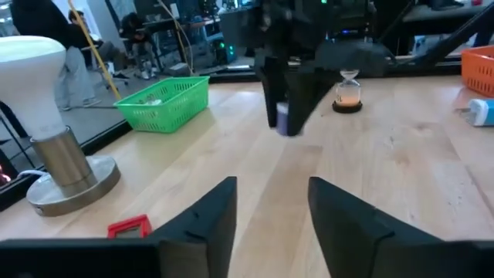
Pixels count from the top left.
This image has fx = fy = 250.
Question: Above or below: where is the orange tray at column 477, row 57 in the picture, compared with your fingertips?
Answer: Above.

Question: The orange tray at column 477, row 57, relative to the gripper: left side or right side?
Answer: Right.

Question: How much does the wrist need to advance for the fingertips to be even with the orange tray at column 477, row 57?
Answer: 28.9 centimeters.

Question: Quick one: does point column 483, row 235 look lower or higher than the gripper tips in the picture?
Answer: Lower.

